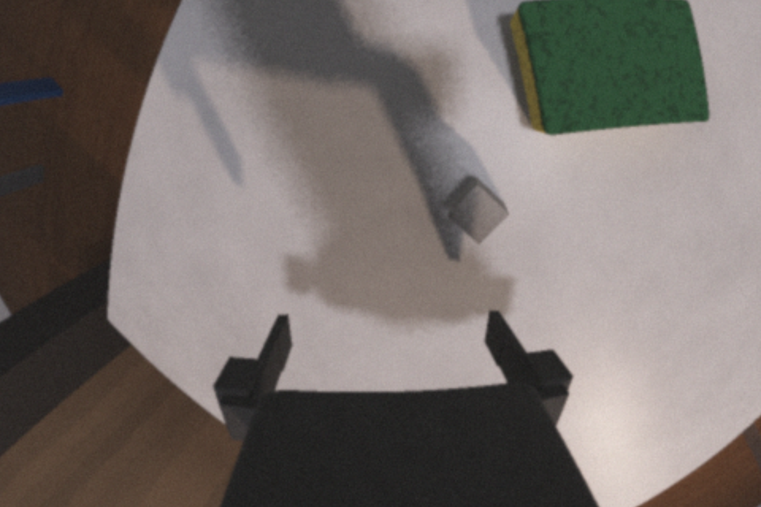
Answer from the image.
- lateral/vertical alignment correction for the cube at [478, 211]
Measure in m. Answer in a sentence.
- 0.043 m to the right and 0.065 m up should do it.
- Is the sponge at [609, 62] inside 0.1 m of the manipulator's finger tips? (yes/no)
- no
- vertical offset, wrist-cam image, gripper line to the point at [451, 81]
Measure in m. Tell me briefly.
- 0.132 m up.
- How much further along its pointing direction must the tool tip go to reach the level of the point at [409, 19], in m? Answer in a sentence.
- The point at [409, 19] is 0.028 m ahead.
